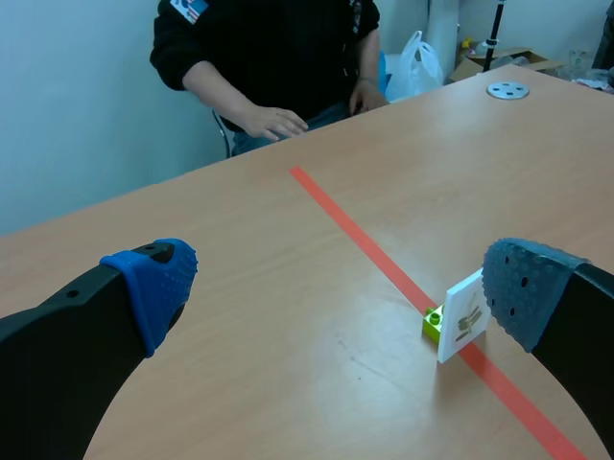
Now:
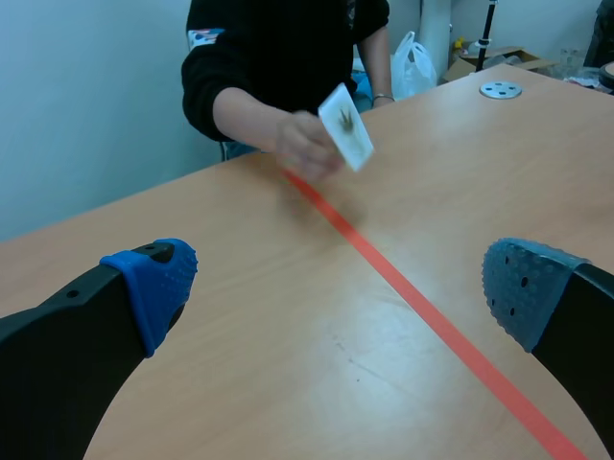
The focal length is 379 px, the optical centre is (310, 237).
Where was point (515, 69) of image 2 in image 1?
[523, 70]
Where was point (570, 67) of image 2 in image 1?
[578, 69]
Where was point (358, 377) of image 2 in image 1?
[359, 375]
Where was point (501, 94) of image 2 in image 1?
[508, 94]
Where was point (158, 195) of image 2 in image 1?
[162, 190]
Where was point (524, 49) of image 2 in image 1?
[532, 50]
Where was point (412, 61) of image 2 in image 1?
[418, 61]
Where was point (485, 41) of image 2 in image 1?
[493, 41]
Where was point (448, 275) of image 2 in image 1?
[451, 275]
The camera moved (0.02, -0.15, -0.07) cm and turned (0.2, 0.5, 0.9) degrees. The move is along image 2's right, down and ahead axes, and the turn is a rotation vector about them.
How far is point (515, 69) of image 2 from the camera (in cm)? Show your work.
Match in image 1: (523, 70)
Lens distortion: small
With the camera's turn undone = (523, 70) rotated by (-0.2, -0.5, -0.9) degrees = (516, 69)
Disparity in x = 516 - 515 = 1 px, too small to triangulate
Depth by eye ~ 82.5 cm
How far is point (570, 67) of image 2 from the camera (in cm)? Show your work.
Match in image 1: (578, 69)
Lens distortion: small
With the camera's turn undone = (578, 69) rotated by (-0.2, -0.5, -0.9) degrees = (570, 67)
Disparity in x = 570 - 570 = 0 px, too small to triangulate
Depth by eye ~ 238.5 cm
